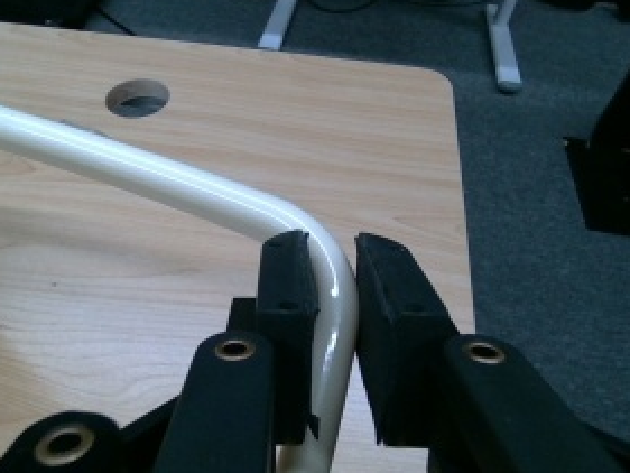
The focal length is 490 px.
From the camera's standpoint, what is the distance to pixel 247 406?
0.190 ft

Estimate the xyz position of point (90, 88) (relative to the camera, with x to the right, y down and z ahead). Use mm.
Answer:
(-181, -120, 384)

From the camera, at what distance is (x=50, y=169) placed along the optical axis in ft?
1.075

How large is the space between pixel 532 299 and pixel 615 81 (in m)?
0.978

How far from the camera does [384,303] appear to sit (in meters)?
0.080

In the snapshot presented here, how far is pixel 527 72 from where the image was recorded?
5.302 feet

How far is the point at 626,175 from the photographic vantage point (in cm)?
130.6

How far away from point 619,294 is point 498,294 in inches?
10.79

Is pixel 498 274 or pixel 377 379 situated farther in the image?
pixel 498 274

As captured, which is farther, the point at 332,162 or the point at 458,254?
the point at 332,162

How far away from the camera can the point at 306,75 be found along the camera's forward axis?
41.4cm

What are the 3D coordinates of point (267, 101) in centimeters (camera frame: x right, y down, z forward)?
(-3.8, -10.7, 38.8)

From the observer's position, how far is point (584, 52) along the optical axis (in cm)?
172.0

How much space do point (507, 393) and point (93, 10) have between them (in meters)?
1.963

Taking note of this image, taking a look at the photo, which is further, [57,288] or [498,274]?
[498,274]

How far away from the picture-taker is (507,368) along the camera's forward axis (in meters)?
0.067

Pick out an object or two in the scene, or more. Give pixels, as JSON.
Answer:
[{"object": "white bar", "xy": [153, 160]}]

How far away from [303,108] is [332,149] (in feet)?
0.165
